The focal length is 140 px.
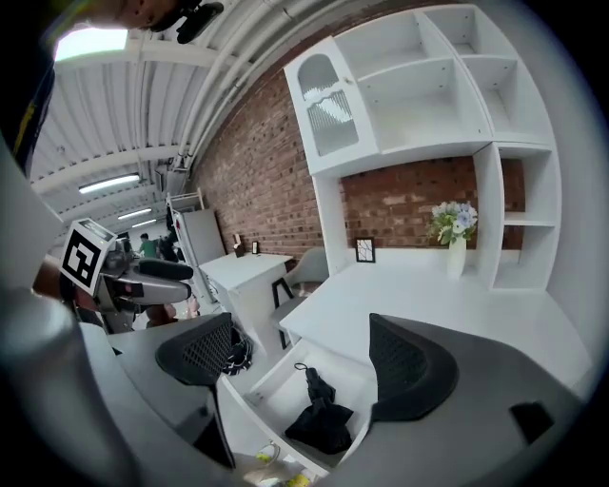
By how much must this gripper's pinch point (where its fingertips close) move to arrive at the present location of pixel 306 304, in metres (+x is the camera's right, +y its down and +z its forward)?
(0.023, 0.181, 0.422)

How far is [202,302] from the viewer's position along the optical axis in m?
1.99

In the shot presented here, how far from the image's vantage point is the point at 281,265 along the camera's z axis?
3.815ft

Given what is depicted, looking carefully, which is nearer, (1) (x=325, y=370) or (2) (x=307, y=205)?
(1) (x=325, y=370)

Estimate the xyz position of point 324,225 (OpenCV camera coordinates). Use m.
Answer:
(0.097, -0.083, 0.648)

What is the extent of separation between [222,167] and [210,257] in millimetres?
1309

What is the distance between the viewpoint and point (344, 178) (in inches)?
31.20

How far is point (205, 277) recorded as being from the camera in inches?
75.35

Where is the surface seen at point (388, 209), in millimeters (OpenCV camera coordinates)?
(466, -186, 702)

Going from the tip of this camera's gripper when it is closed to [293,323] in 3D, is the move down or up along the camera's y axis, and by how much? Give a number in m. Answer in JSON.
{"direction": "down", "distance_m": 0.212}

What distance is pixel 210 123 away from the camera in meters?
1.23

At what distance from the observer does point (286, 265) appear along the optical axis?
53.40 inches

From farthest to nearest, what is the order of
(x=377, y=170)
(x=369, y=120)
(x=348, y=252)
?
1. (x=348, y=252)
2. (x=377, y=170)
3. (x=369, y=120)

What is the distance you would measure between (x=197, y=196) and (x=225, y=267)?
71.49 inches

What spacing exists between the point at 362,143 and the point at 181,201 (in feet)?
9.55

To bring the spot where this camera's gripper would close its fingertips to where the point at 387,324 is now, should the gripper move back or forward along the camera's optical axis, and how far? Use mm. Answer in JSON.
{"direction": "back", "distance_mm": 41}

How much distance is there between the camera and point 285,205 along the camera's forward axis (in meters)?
1.15

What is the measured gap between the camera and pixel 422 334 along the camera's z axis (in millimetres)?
45

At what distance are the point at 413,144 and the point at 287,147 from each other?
0.88 m

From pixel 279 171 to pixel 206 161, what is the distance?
1716mm

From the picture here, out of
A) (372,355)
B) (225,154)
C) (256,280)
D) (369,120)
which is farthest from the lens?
(225,154)

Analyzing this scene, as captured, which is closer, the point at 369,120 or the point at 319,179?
the point at 369,120

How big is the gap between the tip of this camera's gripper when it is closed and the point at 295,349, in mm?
488

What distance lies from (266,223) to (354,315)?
1160 mm

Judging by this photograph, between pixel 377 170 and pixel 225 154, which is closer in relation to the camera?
pixel 377 170

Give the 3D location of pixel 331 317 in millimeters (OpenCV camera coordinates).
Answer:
(95, 241, 439)

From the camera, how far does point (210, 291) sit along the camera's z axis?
196.4cm
